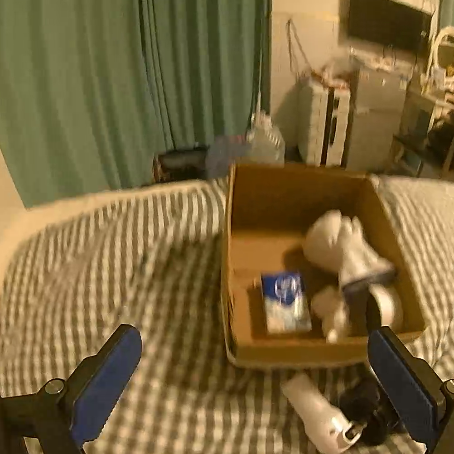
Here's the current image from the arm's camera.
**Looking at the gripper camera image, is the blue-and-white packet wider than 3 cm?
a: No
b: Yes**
b

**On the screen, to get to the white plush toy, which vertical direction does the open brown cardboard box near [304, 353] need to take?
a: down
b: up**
b

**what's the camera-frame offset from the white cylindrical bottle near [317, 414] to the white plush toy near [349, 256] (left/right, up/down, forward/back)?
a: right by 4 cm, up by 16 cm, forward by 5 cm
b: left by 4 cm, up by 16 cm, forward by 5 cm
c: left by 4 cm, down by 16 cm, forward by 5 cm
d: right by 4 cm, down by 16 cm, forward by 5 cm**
a

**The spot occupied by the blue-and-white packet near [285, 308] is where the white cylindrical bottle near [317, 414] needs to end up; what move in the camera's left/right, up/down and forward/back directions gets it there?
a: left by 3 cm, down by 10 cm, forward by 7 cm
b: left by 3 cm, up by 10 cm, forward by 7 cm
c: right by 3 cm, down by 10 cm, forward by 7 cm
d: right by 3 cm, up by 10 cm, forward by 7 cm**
b

